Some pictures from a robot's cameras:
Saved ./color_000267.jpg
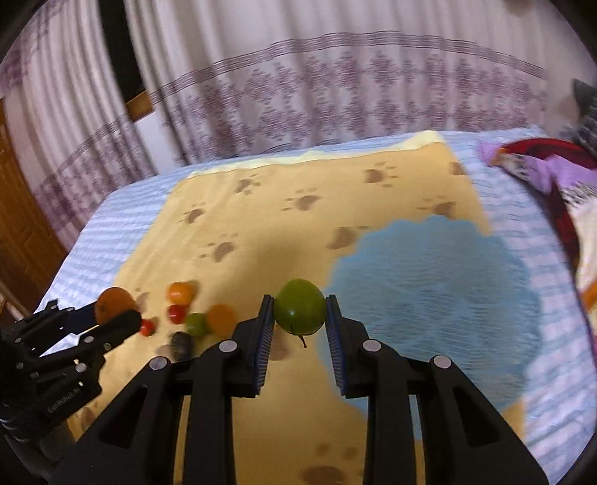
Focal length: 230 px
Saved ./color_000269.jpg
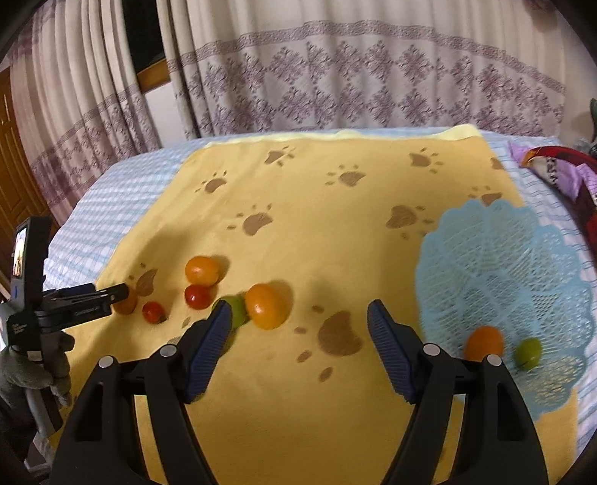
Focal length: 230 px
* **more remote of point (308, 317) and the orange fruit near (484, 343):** point (308, 317)
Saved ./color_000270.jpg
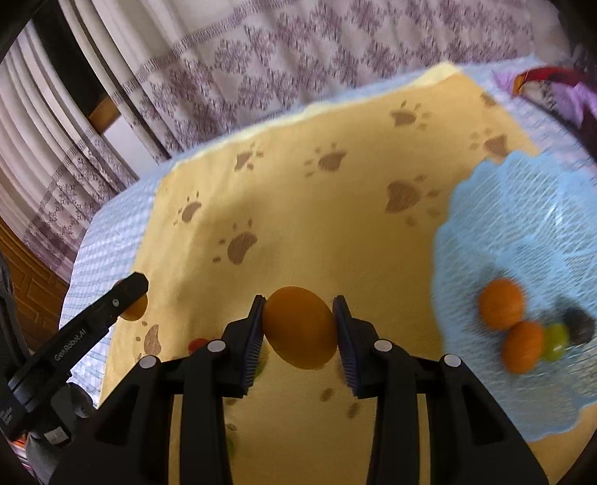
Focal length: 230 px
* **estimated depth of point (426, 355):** 14 cm
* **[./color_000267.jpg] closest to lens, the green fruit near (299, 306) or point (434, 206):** the green fruit near (299, 306)
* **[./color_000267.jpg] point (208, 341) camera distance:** 25 cm
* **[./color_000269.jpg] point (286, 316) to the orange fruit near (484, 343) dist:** 18 cm
